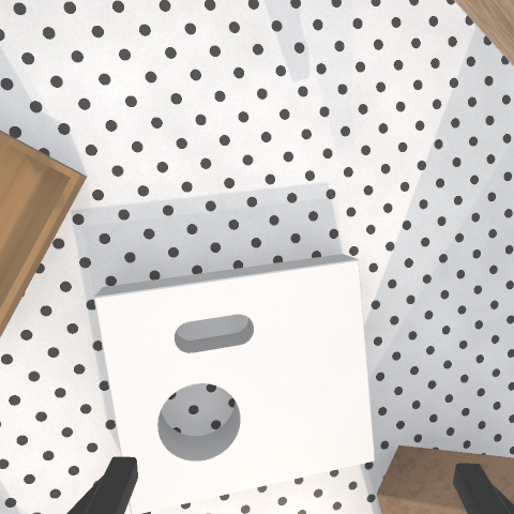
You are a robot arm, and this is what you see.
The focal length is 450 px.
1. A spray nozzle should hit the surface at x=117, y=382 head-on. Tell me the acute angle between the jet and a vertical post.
approx. 0 deg
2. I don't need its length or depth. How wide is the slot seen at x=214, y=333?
approx. 1.1 cm
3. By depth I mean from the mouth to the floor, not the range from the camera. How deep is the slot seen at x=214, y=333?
approx. 1.5 cm
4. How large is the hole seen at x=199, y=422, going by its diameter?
approx. 2.9 cm
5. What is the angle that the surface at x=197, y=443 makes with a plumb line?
approx. 0 deg
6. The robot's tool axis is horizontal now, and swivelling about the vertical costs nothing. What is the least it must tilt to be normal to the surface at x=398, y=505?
approx. 46 deg
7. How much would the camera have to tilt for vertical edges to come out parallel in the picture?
approx. 79 deg
